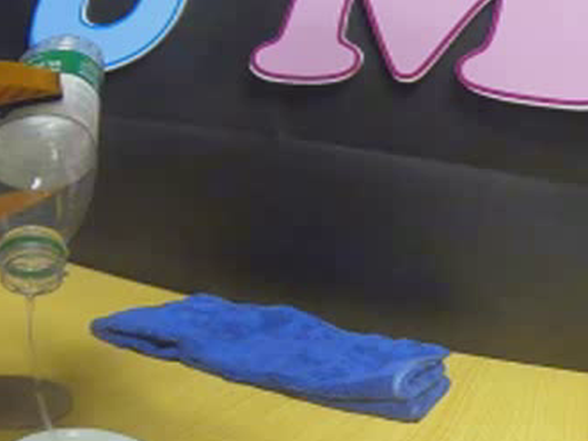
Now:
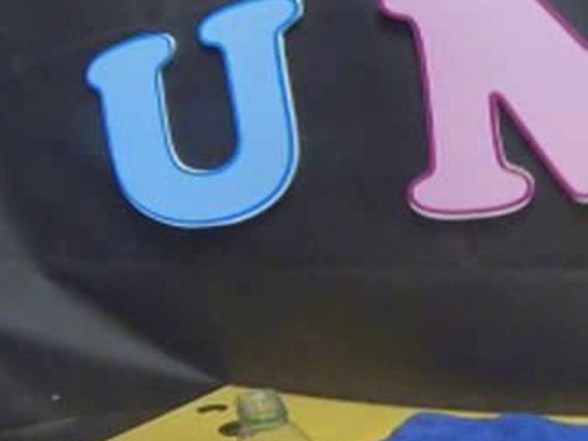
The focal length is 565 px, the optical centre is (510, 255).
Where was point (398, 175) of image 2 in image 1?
[251, 41]
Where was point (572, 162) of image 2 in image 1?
[402, 45]
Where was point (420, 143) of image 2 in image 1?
[279, 15]
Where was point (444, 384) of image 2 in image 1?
[235, 260]
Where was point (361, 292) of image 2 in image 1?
[187, 152]
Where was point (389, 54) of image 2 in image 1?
out of view
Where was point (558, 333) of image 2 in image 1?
[349, 218]
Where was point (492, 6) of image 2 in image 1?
out of view
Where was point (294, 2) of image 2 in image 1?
out of view
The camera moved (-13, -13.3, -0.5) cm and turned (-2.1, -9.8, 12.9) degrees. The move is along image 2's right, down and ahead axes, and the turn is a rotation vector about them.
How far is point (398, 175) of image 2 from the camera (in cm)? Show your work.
Match in image 1: (251, 41)
Lens distortion: too large to triangulate
Estimated depth: about 60.3 cm
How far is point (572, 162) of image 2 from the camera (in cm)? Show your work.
Match in image 1: (402, 45)
Lens distortion: too large to triangulate
Estimated depth: about 54.8 cm
